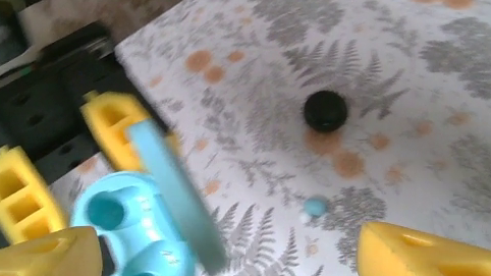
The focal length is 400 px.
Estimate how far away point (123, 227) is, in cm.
14.7
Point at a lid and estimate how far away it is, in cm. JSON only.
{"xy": [197, 226], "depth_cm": 11.3}
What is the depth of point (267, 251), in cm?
37.5
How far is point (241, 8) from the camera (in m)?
0.598
